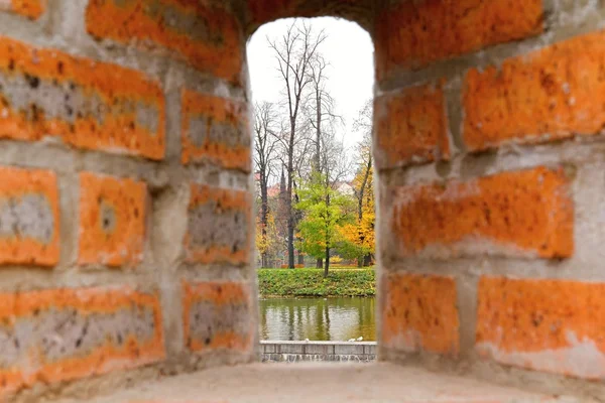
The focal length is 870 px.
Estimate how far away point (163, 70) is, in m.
1.117
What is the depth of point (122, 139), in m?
1.104
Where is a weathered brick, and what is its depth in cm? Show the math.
Position in the image: (484, 216)
Endpoints: (391, 220), (573, 212)
Size in pixels = √((573 - 391)² + (220 - 212)²) = 182 px
Real size ≈ 23.0 cm
Distance = focal length · real size / size in pixels = 870 · 23.0 / 182 = 109.9 cm
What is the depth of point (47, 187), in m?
1.087
